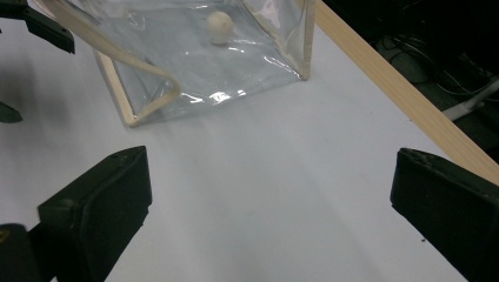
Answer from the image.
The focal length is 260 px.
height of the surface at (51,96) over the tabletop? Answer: 0 mm.
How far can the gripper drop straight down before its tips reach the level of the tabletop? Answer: 149 mm.
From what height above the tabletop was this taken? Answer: 245 mm.
